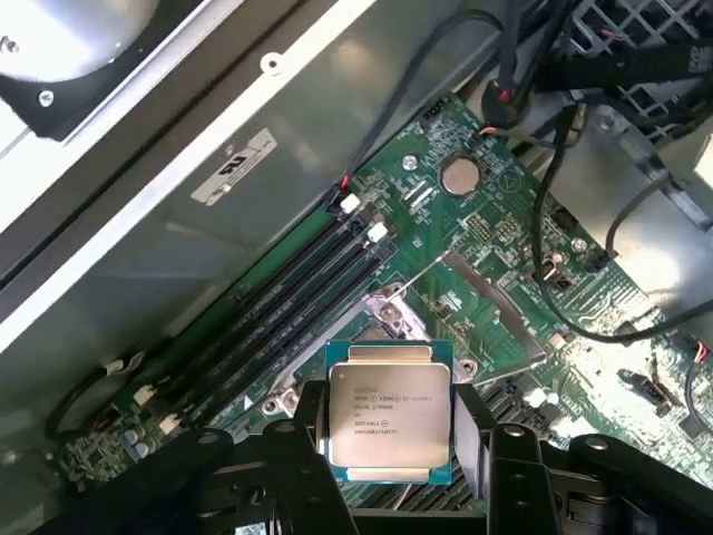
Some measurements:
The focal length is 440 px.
From the viewpoint of this photo, the cpu located at (388,412) is 14 cm away.
Pixel (650,52) is at a depth of 19 cm.
The distance of the cpu located at (388,412) from pixel (468,506) is about 14 cm.
